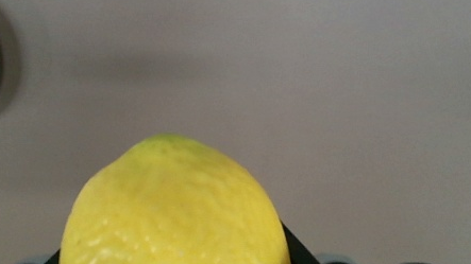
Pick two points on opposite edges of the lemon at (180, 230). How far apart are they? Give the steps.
Real span ~ 6.8 cm
Opposite edges: (65, 230), (282, 230)
Span in pixels = 282 - 65 = 217 px
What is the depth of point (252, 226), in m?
0.123
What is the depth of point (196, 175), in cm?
12.9
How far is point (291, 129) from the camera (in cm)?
49.6
